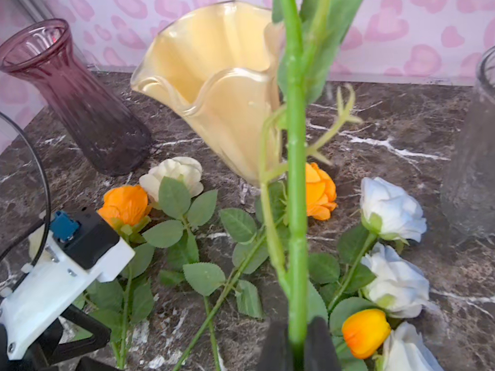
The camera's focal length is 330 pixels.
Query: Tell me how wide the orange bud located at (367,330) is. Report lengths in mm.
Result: 43 mm.
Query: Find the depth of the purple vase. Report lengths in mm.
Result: 391 mm.
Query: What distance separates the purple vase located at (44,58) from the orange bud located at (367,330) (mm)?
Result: 455 mm.
